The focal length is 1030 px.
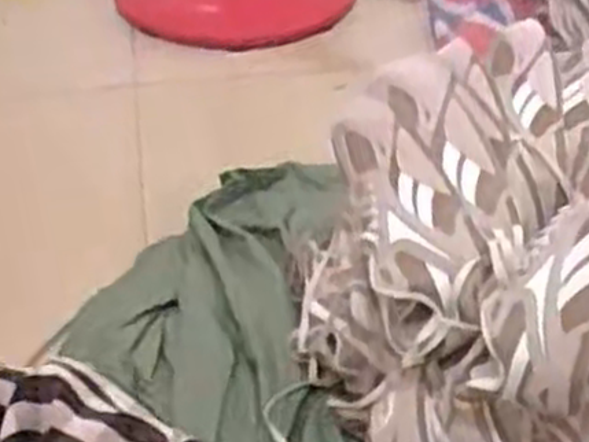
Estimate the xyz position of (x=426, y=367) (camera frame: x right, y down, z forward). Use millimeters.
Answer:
(120, 133, 927)

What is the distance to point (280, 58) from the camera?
1736 mm

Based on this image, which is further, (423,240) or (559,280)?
(423,240)

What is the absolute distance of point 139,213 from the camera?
1.67 metres

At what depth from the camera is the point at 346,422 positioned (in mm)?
992

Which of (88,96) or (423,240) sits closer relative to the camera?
(423,240)

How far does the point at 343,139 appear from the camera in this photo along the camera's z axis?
95.4 centimetres

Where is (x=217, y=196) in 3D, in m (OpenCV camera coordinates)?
(-0.096, -0.030, 1.317)

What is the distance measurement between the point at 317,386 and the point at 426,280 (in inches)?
9.40

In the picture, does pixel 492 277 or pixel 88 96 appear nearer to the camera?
pixel 492 277

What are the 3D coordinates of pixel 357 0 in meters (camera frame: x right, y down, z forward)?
(0.113, -0.388, 1.856)

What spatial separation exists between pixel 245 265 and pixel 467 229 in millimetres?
421

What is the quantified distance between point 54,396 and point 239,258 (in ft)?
3.02

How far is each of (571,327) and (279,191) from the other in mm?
661

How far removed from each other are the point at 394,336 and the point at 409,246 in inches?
4.69

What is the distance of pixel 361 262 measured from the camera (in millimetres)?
952

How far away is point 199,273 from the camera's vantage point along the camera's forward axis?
1.22 m

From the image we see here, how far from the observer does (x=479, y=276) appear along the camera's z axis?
849 millimetres

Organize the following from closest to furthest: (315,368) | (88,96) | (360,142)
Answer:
1. (360,142)
2. (315,368)
3. (88,96)

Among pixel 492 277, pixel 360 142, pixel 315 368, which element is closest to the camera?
pixel 492 277

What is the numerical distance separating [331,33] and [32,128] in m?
0.56

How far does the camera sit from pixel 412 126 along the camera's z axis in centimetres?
92.8

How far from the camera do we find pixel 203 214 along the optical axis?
1275mm
